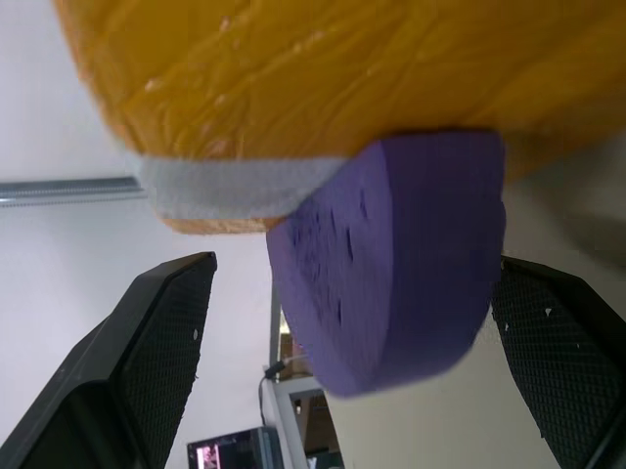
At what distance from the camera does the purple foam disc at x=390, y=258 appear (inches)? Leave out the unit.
2.4
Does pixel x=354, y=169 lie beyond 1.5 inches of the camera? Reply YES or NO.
YES
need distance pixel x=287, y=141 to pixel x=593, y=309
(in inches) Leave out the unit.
2.4
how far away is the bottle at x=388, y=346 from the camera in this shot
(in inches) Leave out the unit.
No bottle visible
